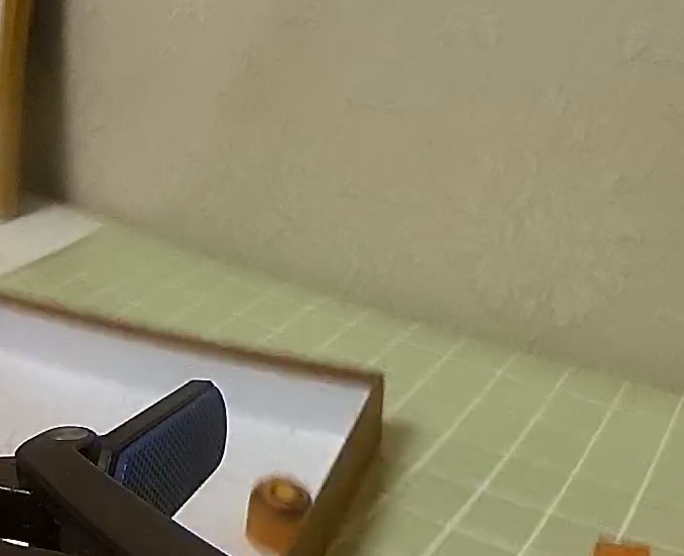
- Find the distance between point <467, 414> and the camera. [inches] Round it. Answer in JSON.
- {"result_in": 17}
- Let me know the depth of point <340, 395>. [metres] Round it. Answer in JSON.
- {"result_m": 0.41}
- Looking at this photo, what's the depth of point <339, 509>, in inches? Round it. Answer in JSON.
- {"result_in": 14}
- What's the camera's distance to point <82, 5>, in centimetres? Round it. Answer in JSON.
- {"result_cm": 70}
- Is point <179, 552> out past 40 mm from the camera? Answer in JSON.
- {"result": true}
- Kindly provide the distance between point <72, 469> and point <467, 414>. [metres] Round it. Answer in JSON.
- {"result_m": 0.37}
